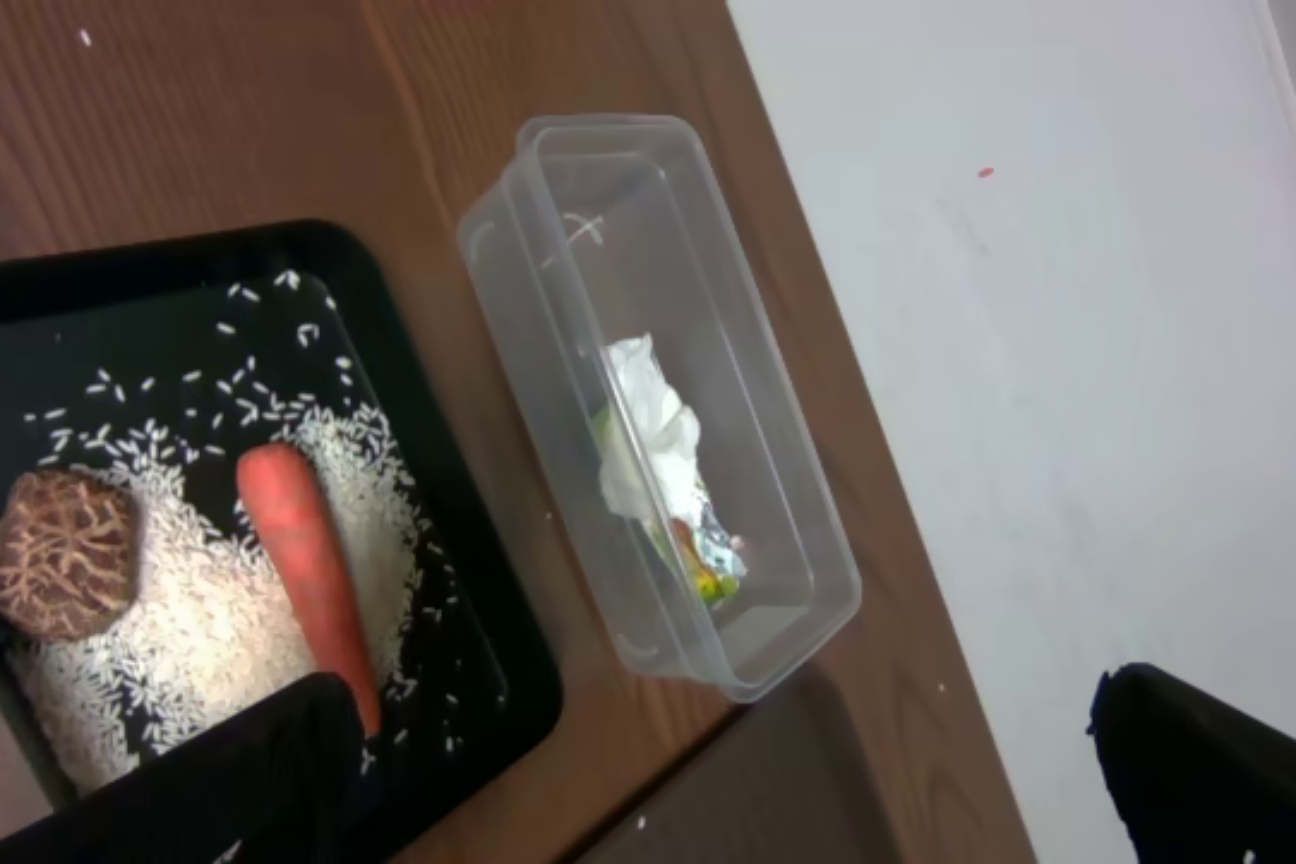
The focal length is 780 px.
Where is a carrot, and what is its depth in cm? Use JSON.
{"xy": [279, 483], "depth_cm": 33.5}
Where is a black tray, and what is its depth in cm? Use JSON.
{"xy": [66, 315], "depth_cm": 31.7}
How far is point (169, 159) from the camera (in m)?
0.36
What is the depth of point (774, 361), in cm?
47.9
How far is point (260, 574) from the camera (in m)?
0.34
